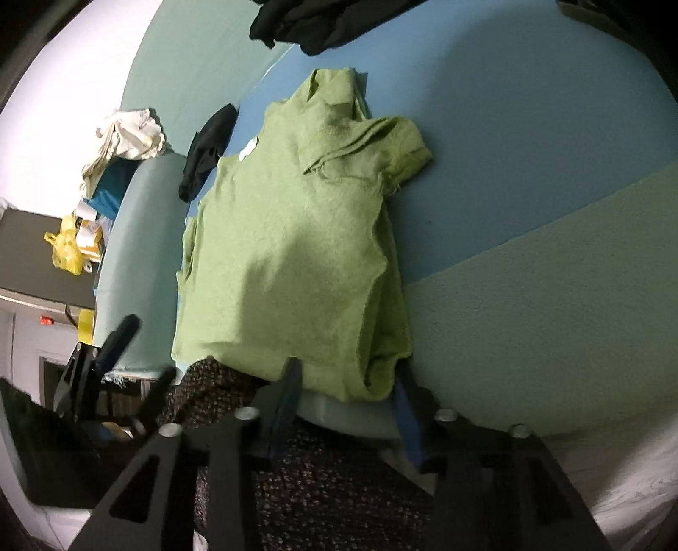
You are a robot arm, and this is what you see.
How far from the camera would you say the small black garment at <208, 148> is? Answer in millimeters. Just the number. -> 438
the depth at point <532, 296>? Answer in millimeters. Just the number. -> 81
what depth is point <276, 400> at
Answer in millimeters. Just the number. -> 88
